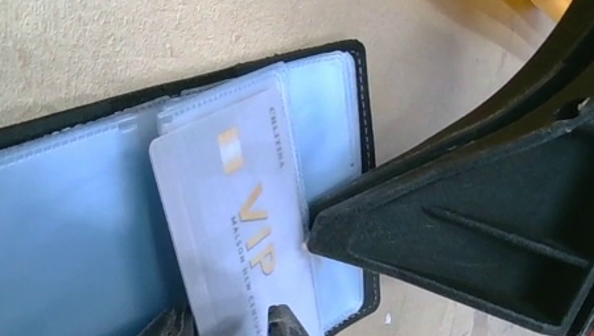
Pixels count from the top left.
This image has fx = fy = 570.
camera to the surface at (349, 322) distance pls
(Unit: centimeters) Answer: I'd say 21.3 centimeters.
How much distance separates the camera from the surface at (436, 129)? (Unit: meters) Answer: Estimated at 0.271 meters.
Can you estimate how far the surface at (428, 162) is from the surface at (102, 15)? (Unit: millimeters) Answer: Roughly 103 millimeters.
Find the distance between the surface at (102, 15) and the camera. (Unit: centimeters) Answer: I'd estimate 12.9 centimeters.
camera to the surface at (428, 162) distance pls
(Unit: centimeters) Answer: Approximately 17.8 centimeters.
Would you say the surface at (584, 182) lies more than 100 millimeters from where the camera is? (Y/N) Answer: Y
